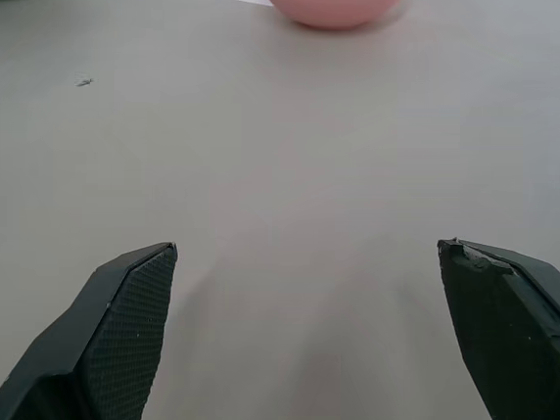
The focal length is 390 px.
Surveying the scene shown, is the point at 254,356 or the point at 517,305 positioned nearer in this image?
the point at 517,305

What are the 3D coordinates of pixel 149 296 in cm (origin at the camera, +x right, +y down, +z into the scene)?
(-2.9, 1.9, 8.4)

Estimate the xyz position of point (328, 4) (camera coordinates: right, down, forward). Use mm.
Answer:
(34, -145, 272)

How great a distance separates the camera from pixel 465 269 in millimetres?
89

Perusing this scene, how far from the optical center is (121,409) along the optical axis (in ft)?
0.217

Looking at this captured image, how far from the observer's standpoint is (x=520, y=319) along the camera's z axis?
0.068m

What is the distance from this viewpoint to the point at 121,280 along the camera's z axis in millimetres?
73

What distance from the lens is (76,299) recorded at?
68 mm

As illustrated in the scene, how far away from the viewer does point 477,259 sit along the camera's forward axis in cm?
8.5

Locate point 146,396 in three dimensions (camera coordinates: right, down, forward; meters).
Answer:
(-0.027, 0.038, 0.078)

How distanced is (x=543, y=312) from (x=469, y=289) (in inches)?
0.84

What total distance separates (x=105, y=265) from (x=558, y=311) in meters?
0.085

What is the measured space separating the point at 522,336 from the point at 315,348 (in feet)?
0.204

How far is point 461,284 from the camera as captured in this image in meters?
0.090

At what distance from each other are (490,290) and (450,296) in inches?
0.78

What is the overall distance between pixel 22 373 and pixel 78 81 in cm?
25.4

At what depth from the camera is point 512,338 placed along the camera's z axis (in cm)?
7.0

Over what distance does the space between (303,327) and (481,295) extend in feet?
0.189

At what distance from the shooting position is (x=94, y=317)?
0.063 metres
